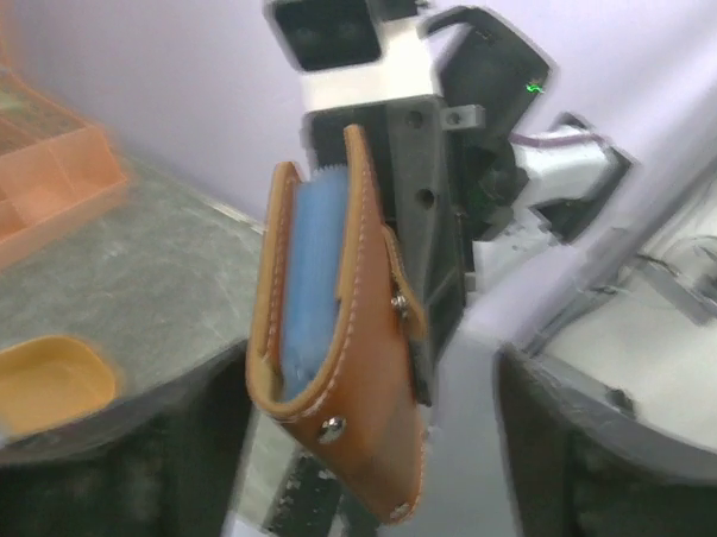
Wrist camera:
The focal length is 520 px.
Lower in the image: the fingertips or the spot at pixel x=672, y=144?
The fingertips.
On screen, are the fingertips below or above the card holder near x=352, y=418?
Above.
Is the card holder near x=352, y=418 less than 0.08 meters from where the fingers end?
Yes.
